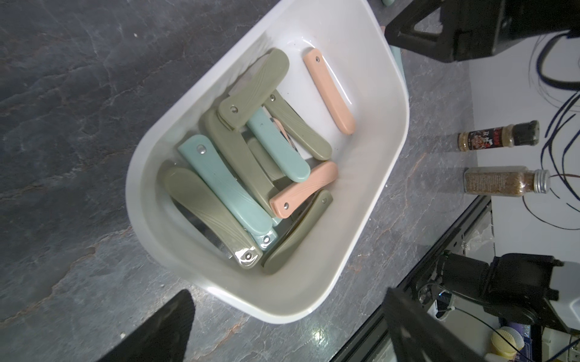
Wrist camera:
<question>How far must I push the gripper forward so the fingertips line up with the white storage box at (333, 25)?</question>
<answer>18.6 centimeters</answer>
<question>Which way should I jog the tool to line it up with the white storage box, left or right?</question>
<answer>right</answer>
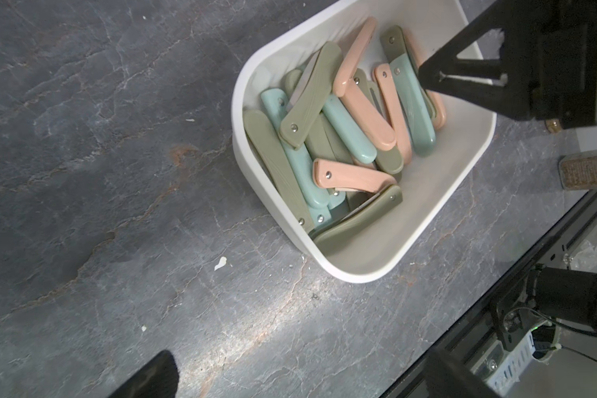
<question>How far must I push the gripper forward so the fingertips line up with the white storage box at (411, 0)?</question>
<answer>24.4 centimeters</answer>
<question>Which way should I jog the tool to line it up with the white storage box, left or right?</question>
<answer>right</answer>
